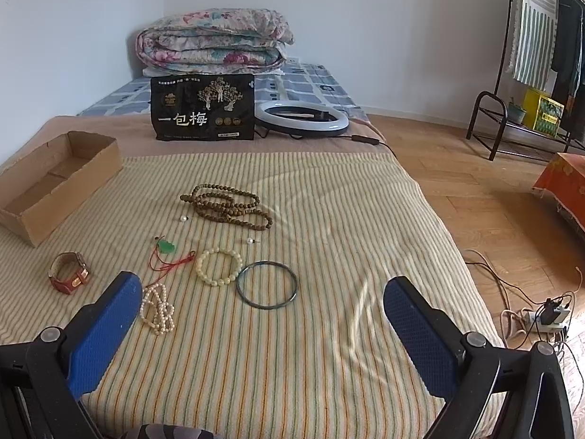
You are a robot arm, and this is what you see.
Give your best guess for how wide the black printed bag is.
(1) 22.6 centimetres (2) 9.9 centimetres (3) 14.9 centimetres (4) 34.2 centimetres
=> 3
Given the folded floral quilt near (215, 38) and the red-strap watch, return the one farther from the camera.
(1) the red-strap watch (2) the folded floral quilt
=> 2
I want to know how far the striped cloth is from the camera.
(1) 45.6 centimetres (2) 24.7 centimetres
=> 2
Give me the depth of the black printed bag.
(1) 38.2 centimetres (2) 62.3 centimetres
=> 2
